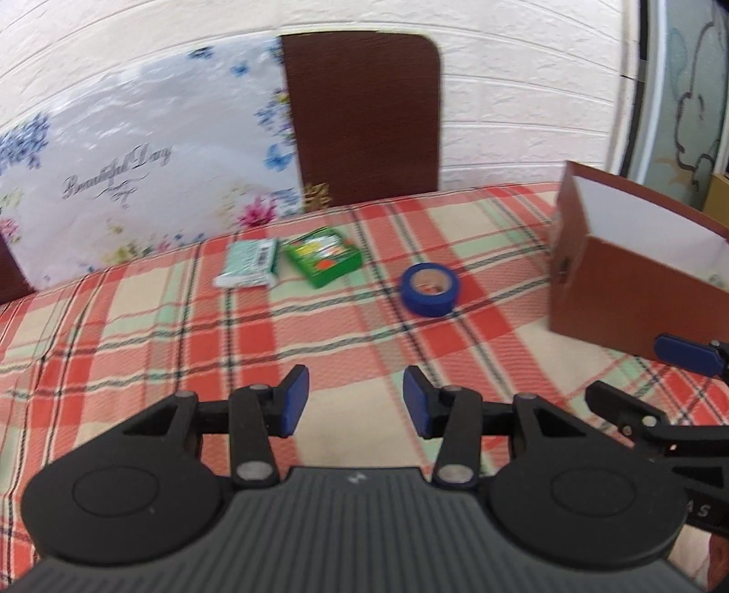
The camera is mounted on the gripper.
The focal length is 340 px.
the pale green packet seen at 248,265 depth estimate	30.8 cm
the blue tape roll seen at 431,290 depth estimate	28.8 cm
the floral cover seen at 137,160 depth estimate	31.7 cm
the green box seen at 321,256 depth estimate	32.1 cm
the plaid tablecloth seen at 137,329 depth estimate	27.8 cm
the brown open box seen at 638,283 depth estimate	18.8 cm
